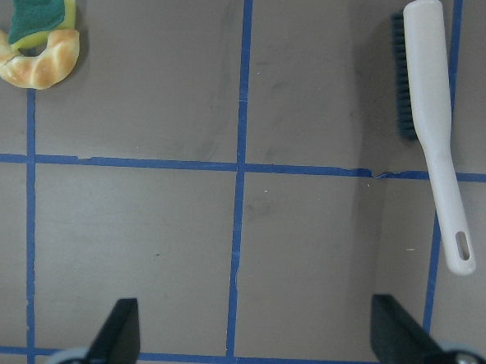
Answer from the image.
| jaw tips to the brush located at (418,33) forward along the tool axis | 23.6 cm. |
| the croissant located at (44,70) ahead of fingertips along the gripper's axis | 26.4 cm. |
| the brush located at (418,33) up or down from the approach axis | Up. |
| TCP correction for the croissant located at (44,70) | Left by 20.7 cm, up by 13.9 cm. |
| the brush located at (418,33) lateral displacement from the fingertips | Right by 18.2 cm. |
